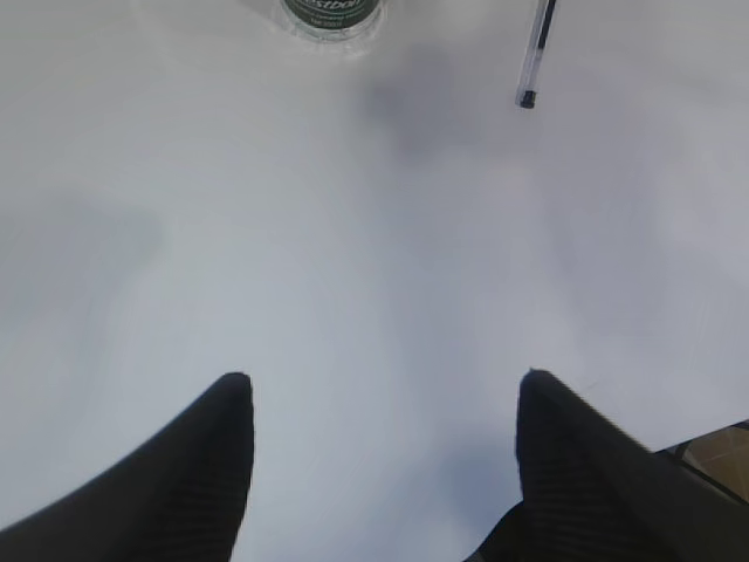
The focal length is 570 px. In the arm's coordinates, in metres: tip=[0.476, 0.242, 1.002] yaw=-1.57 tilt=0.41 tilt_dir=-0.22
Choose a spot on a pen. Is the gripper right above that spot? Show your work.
Pen: pixel (527, 93)
Going straight down, the gripper lands at: (343, 326)
Offset right in the image ≈ 0.111 m
Offset up in the image ≈ 0.143 m
Image right, in the arm's axes = (cos(yaw), sin(yaw)) = (cos(-1.57), sin(-1.57)) = (0.001, -1.000)
Image up, in the arm's axes = (-sin(yaw), cos(yaw)) = (1.000, 0.001)
Move = offset right × image right + offset up × image up = 0.111 × (0.001, -1.000) + 0.143 × (1.000, 0.001) = (0.143, -0.111) m
Goal = tip + move = (0.476, 0.242) + (0.143, -0.111) = (0.619, 0.131) m
Distance to move = √(0.143² + (-0.111)²) = 0.181 m
Lined up (within 0.02 m)? 0.181 ≥ 0.02, so no
